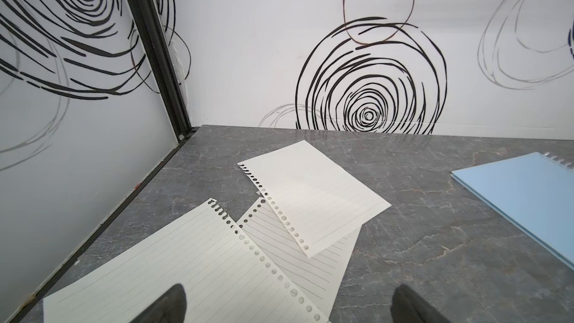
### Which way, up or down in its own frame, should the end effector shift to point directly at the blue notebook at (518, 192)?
down

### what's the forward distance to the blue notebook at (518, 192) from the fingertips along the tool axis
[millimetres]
195

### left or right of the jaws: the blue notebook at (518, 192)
right

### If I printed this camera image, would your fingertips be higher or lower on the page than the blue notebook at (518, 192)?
lower

